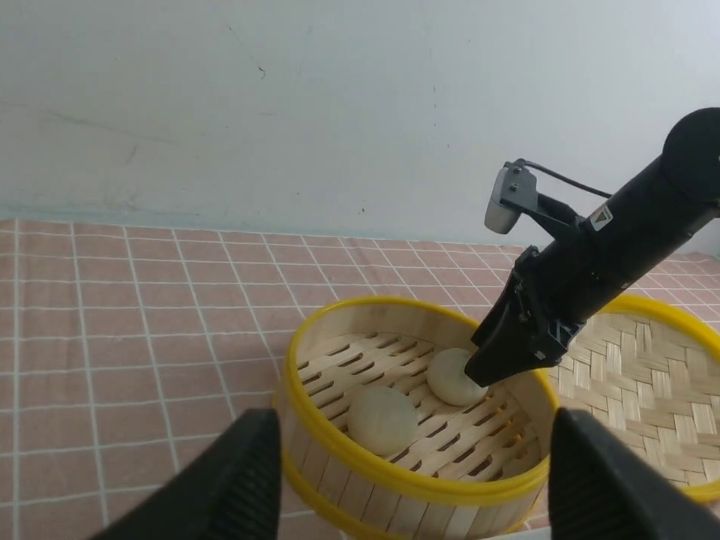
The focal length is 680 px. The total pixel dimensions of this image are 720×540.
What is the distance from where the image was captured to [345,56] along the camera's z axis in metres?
0.716

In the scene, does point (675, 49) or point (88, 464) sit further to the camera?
point (675, 49)

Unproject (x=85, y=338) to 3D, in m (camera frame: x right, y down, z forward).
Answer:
(-0.216, 0.054, 0.547)

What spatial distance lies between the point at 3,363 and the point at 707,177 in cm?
49.7

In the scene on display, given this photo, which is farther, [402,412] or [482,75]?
[482,75]

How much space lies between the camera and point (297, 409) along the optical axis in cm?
45.6

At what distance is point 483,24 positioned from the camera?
745 millimetres

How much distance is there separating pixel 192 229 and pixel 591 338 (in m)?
0.445

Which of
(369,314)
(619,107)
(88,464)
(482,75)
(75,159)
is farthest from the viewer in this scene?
(619,107)

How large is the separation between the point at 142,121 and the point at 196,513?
2.159 feet

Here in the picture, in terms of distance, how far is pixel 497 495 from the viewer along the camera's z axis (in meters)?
0.437

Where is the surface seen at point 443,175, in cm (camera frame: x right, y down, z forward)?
(10.5, -11.9, 84.3)

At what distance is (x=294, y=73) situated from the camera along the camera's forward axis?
708 millimetres

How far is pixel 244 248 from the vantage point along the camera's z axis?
0.741m

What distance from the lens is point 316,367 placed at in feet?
1.790

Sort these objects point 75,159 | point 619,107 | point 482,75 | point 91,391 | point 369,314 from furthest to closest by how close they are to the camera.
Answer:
point 619,107 → point 482,75 → point 75,159 → point 369,314 → point 91,391

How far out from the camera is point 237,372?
55.8cm

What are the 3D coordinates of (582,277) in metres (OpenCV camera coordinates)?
(0.153, 0.005, 0.461)

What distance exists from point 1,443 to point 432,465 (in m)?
0.283

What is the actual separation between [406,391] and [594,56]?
1.675 ft

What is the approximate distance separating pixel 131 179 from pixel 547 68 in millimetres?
492

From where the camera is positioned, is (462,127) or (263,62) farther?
(462,127)

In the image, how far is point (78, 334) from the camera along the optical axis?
54.8 cm
